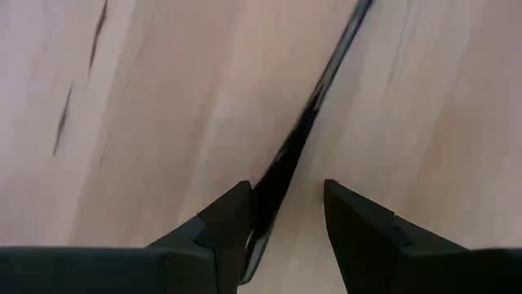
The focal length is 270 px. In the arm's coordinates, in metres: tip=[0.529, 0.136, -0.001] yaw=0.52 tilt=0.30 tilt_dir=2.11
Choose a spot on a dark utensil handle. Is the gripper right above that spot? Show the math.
Dark utensil handle: at (285, 163)
Where the gripper would land: (287, 195)
Gap right in the picture: about -0.002 m
Gap up in the picture: about 0.014 m
Picture right, in the arm's axes = (cos(yaw), sin(yaw)) = (cos(0.52), sin(0.52)) = (0.868, 0.497)
Picture up, in the arm's axes = (-sin(yaw), cos(yaw)) = (-0.497, 0.868)
Move = gap right * picture right + gap up * picture up = -0.002 * (0.868, 0.497) + 0.014 * (-0.497, 0.868) = (-0.009, 0.011) m
Goal = tip + move = (0.529, 0.136) + (-0.009, 0.011) = (0.520, 0.147) m
Length of the move = sqrt((-0.009)^2 + 0.011^2) = 0.014 m
Lined up (within 0.02 m)? 0.014 < 0.02, so yes
